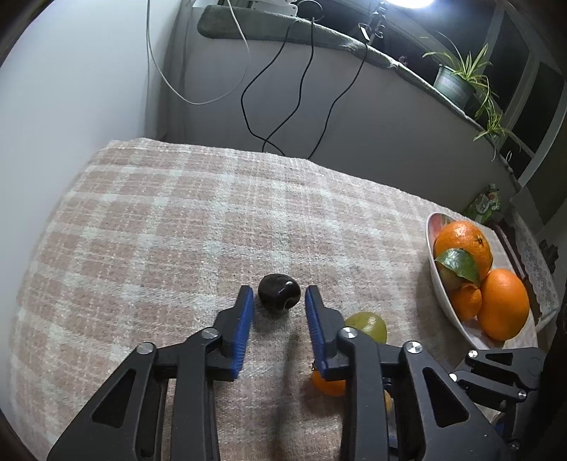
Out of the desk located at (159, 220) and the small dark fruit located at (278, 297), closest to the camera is the small dark fruit.
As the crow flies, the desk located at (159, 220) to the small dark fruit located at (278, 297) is ten centimetres.
